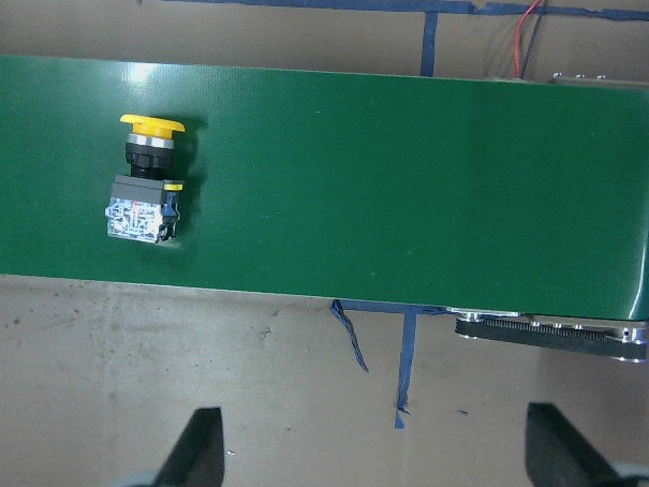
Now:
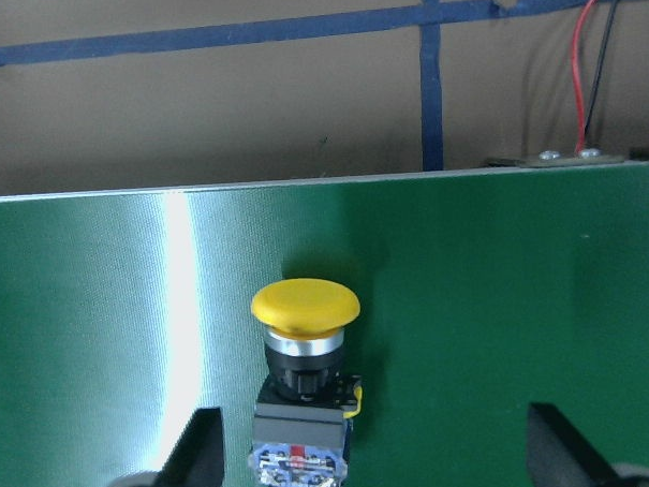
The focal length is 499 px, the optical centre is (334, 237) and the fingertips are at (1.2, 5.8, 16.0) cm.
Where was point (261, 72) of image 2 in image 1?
[321, 26]
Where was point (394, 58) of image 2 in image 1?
[406, 28]
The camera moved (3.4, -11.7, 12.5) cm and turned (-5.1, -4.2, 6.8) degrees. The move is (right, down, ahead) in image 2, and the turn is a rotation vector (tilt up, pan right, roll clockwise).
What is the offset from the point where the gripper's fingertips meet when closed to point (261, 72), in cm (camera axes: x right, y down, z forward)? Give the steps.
Match in image 1: (321, 26)
Lens distortion: small
Without the rotation = (321, 26) rotated by (5.1, 4.2, -6.8) degrees = (329, -27)
Shift in y = -27 - 72 = -99 px
Pixels from centre = -27 - 237 = -264 px
Depth = (focal length × move down - pixels from centre × move ahead) / shift = (499 × (-11.7) - (-264) × 12.5) / (-99) = (-5838.3 - (-3300)) / (-99) = -2538.3 / (-99) = 25.6 cm
Right of the camera = (x - centre x) × depth / focal length = (261 - 334) × 25.6 / 499 = -3.7 cm
Down from the camera = (y - centre y) × depth / focal length = (72 - 237) × 25.6 / 499 = -8.5 cm
Offset = (right, down, depth) - fingertips = (-3.7, -8.5, 25.6) - (1.2, 5.8, 16.0) = (-4.9, -14.3, 9.6) cm
Between the fingers? no
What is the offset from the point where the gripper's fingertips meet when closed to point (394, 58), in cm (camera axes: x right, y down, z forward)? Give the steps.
Match in image 1: (406, 28)
Lens distortion: small
Without the rotation = (406, 28) rotated by (5.1, 4.2, -6.8) degrees = (418, -39)
Shift in y = -39 - 58 = -97 px
Pixels from centre = -39 - 237 = -276 px
Depth = (focal length × move down - pixels from centre × move ahead) / shift = (499 × (-11.7) - (-276) × 12.5) / (-97) = (-5838.3 - (-3450)) / (-97) = -2388.3 / (-97) = 24.6 cm
Right of the camera = (x - centre x) × depth / focal length = (394 - 334) × 24.6 / 499 = 3.0 cm
Down from the camera = (y - centre y) × depth / focal length = (58 - 237) × 24.6 / 499 = -8.8 cm
Offset = (right, down, depth) - fingertips = (3.0, -8.8, 24.6) - (1.2, 5.8, 16.0) = (1.8, -14.6, 8.6) cm
Between the fingers? no
